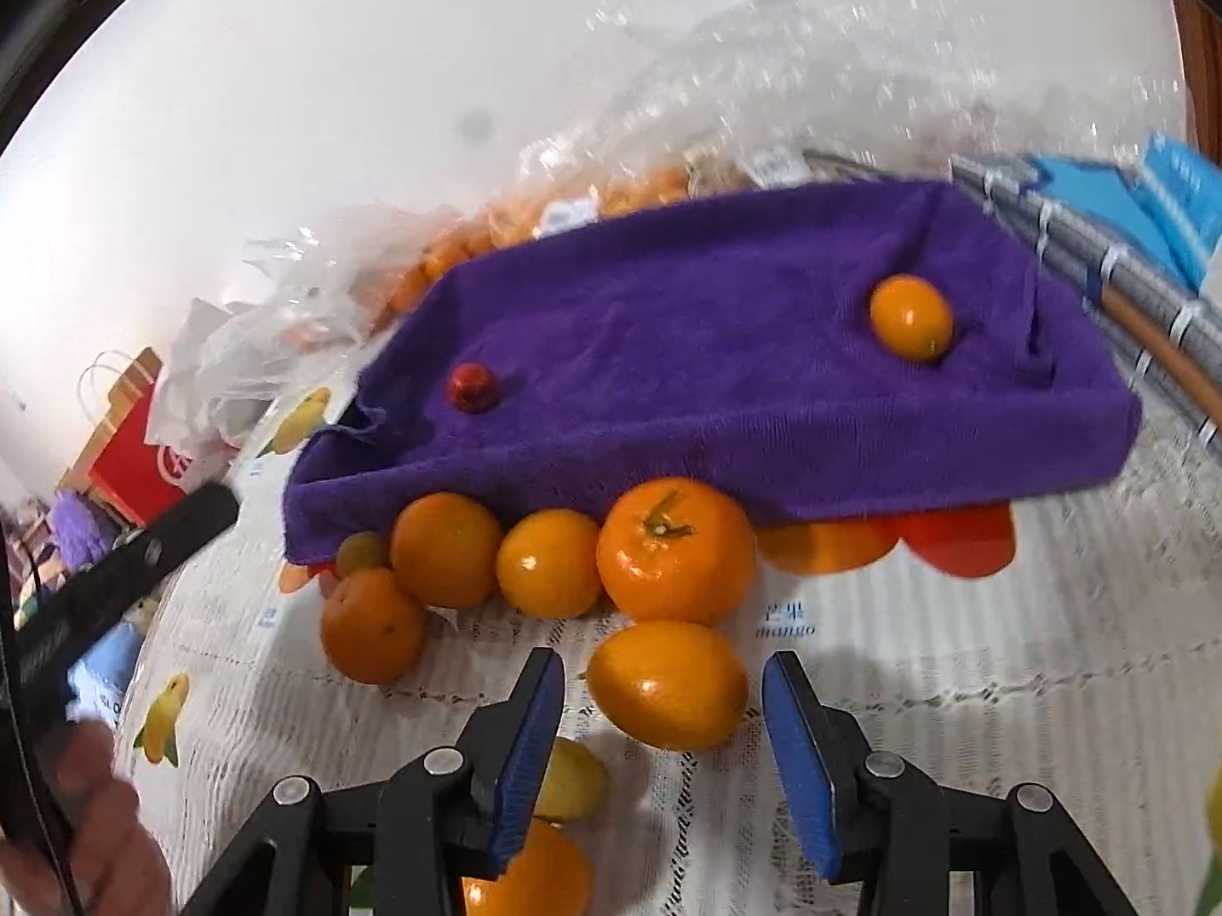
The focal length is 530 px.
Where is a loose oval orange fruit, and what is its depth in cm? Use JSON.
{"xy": [668, 684], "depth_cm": 10.9}
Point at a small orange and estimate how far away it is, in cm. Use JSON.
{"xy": [911, 317], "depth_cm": 16.6}
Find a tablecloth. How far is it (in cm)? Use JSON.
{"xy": [1035, 675], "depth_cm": 11.0}
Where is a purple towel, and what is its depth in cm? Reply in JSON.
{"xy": [737, 360], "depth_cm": 20.9}
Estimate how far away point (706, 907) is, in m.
0.101
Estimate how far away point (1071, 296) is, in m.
0.137
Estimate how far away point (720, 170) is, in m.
0.302
